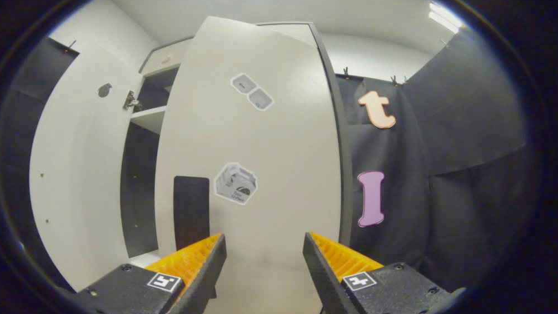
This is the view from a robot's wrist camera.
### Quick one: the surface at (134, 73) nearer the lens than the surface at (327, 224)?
No.

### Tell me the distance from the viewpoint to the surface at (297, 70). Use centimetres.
About 29.3 cm.

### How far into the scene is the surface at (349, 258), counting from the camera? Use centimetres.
About 9.4 cm.

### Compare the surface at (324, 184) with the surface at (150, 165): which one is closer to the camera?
The surface at (324, 184).

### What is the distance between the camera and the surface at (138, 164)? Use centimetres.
About 37.5 cm.

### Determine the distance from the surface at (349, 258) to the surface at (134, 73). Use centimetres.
About 60.2 cm.

